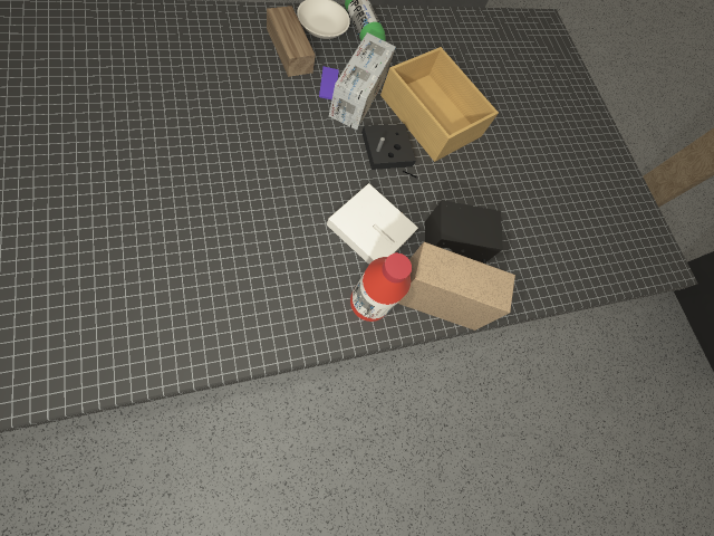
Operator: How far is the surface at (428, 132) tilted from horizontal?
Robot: Roughly 90 deg.
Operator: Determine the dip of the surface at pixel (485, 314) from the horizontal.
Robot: Roughly 90 deg.
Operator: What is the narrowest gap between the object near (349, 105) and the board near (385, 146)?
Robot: Roughly 0.008 m.
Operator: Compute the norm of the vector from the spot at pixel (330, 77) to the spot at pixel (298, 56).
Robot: Roughly 0.065 m.
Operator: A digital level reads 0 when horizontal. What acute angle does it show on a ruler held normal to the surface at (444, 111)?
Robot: Roughly 90 deg.
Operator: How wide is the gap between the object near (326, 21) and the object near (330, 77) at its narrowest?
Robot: Roughly 0.051 m.
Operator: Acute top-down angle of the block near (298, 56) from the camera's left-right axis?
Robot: Roughly 67 deg.
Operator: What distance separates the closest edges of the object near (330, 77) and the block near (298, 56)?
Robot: Roughly 0.015 m.
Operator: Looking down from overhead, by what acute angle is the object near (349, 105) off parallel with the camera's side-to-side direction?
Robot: Roughly 67 deg.
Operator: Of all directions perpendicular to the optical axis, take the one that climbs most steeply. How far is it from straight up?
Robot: Roughly 66 deg.
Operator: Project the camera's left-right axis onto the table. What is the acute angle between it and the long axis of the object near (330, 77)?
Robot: Roughly 86 deg.
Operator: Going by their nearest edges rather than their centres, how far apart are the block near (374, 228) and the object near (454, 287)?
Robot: Roughly 0.022 m.
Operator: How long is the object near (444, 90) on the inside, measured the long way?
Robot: Roughly 0.142 m.
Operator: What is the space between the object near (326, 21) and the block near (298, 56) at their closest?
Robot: Roughly 0.008 m.
